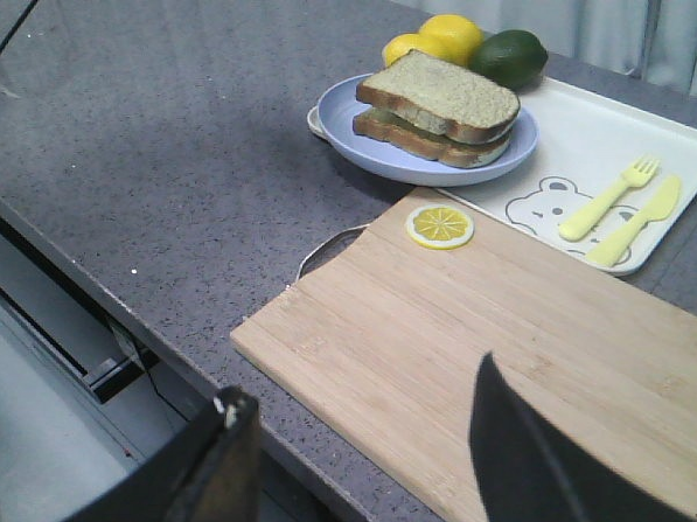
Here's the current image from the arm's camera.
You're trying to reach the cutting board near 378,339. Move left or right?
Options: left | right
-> right
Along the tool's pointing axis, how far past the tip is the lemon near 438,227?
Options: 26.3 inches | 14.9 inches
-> 14.9 inches
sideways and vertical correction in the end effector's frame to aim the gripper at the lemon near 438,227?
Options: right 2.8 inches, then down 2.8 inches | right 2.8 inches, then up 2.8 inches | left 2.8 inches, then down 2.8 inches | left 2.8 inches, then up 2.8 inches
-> right 2.8 inches, then down 2.8 inches
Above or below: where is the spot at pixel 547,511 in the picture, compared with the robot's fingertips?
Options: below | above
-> below
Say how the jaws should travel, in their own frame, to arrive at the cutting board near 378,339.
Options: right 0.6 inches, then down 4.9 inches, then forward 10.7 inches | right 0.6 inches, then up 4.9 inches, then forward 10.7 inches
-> right 0.6 inches, then down 4.9 inches, then forward 10.7 inches
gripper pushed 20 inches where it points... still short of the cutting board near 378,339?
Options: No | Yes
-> No
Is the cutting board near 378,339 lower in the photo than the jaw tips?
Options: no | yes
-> no
